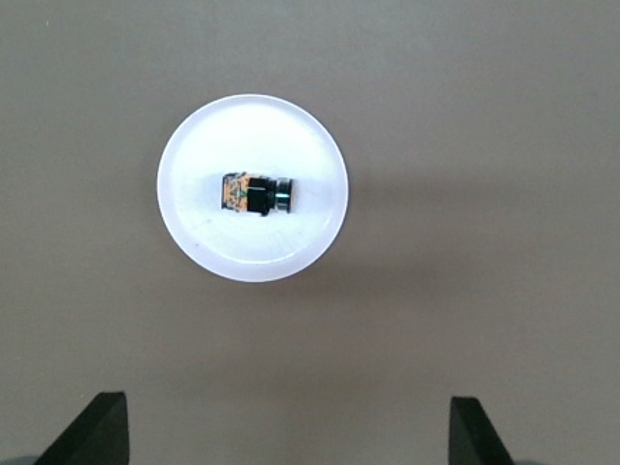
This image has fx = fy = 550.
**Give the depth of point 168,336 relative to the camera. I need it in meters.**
I'd estimate 0.593 meters.

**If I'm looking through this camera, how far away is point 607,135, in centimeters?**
Looks like 53.2 centimeters.

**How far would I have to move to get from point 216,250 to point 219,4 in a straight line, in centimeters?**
That's roughly 23.9 centimeters.

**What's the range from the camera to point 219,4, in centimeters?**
I'd say 51.1 centimeters.

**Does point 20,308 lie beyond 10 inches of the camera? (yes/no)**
Yes

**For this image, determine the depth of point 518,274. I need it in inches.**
I'd estimate 22.4 inches.

